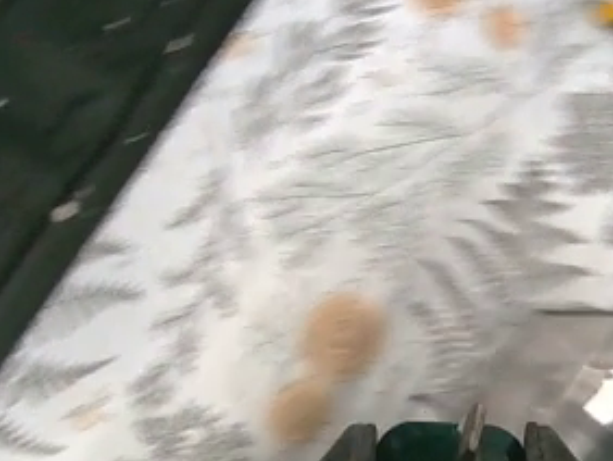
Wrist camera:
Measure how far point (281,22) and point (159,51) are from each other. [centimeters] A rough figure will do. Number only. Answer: 5
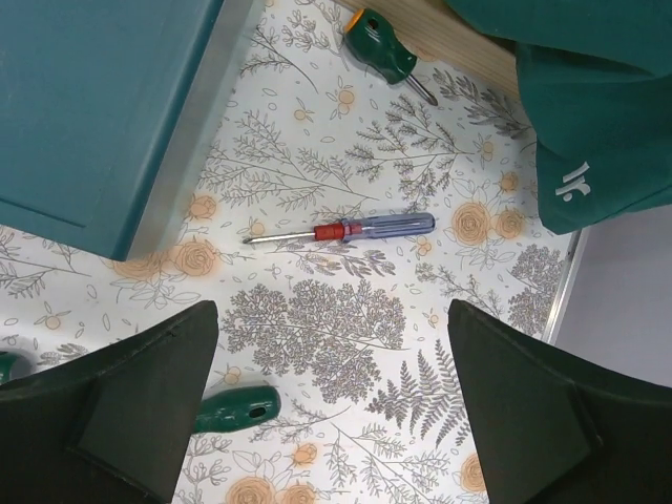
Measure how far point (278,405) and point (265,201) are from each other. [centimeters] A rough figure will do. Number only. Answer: 16
